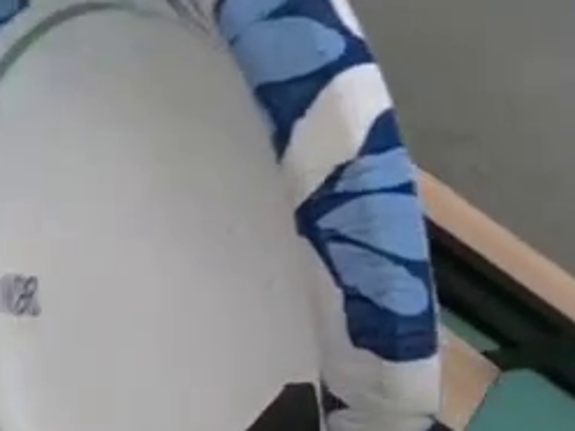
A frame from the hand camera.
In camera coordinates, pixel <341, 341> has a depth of 0.087 metres.
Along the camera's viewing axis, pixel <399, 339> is 0.084 metres out.
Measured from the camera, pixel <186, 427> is 0.161 metres away.
